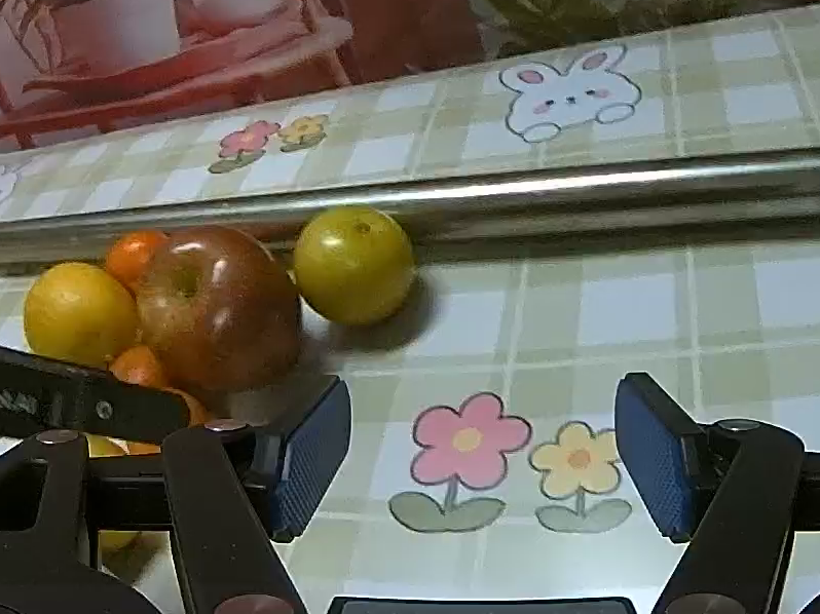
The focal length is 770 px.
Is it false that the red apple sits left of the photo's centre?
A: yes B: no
B
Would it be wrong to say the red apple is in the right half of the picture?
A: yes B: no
A
